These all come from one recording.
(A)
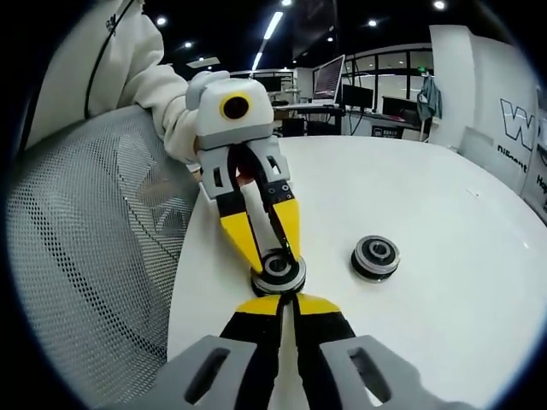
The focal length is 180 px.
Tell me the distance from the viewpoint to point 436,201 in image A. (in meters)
about 0.225 meters

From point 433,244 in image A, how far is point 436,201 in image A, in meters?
about 0.129 meters

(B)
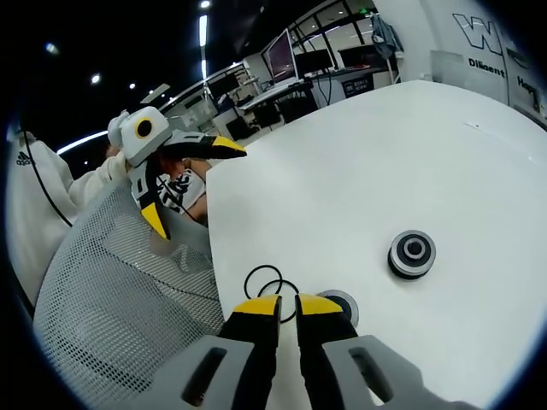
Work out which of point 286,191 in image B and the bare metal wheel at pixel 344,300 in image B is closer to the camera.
the bare metal wheel at pixel 344,300 in image B

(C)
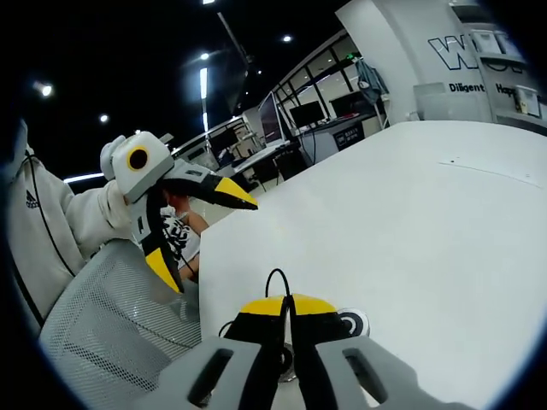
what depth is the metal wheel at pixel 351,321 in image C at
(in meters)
about 0.127 meters

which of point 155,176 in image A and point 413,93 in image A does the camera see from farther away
point 413,93 in image A

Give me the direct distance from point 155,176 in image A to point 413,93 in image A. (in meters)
about 3.992 meters

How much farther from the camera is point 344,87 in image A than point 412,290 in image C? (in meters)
1.958 meters

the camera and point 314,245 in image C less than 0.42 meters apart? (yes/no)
yes

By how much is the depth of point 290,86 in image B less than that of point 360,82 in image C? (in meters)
1.181 meters

